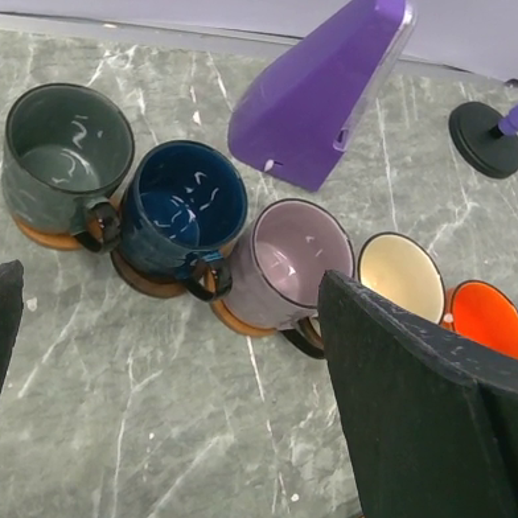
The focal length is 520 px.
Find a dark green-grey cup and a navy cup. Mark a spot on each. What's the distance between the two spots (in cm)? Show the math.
Dark green-grey cup: pixel (69, 148), depth ~ 42.6 cm
Navy cup: pixel (184, 210), depth ~ 44.5 cm
Gap across the image ~ 10.7 cm
Depth gap = 44.5 - 42.6 = 1.9 cm
Total distance = sqrt(gap across the image**2 + depth gap**2) = sqrt(10.7**2 + 1.9**2) = 10.9 cm
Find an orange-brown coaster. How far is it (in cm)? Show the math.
Position in the image: (163, 290)
Edges: (112, 263), (176, 296)
Apparent size = sqrt((176 - 112)**2 + (296 - 263)**2) = 72 px
Real size ~ 6.1 cm
Distance = focal length * real size / apparent size = 520 * 6.1 / 72 = 44.1 cm
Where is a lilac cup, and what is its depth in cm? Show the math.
Position in the image: (295, 241)
Edges: (235, 315), (333, 217)
Apparent size = sqrt((333 - 235)**2 + (315 - 217)**2) = 139 px
Real size ~ 11.4 cm
Distance = focal length * real size / apparent size = 520 * 11.4 / 139 = 42.6 cm
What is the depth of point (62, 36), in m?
0.517
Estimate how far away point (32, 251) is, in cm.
41.5
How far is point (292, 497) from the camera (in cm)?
40.8
